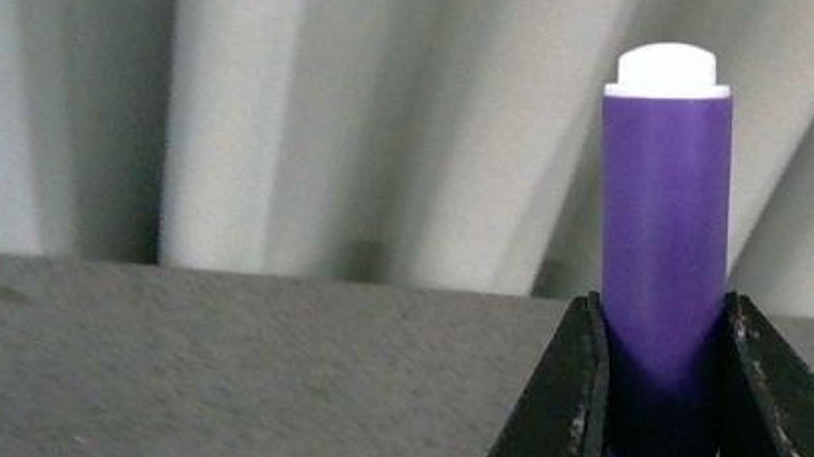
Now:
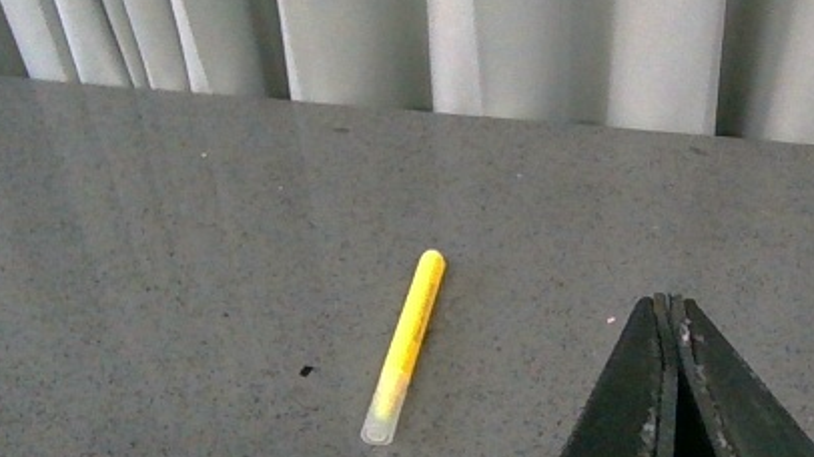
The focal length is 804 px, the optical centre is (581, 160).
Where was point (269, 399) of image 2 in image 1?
out of view
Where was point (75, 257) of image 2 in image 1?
out of view
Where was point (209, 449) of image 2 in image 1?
out of view
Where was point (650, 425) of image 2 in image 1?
on the gripper
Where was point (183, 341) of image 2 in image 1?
out of view
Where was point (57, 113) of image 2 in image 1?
out of view
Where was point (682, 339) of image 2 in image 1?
on the gripper
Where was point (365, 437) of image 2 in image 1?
out of view
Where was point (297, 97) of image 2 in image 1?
out of view
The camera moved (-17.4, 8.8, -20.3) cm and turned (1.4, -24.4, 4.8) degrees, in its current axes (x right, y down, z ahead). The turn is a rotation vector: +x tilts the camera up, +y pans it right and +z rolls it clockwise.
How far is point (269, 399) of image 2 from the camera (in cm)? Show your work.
In image 1: out of view, so can't triangulate
Estimated depth ~ 39.9 cm
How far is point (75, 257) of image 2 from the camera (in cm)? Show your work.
In image 1: out of view, so can't triangulate
Estimated depth ~ 48.8 cm
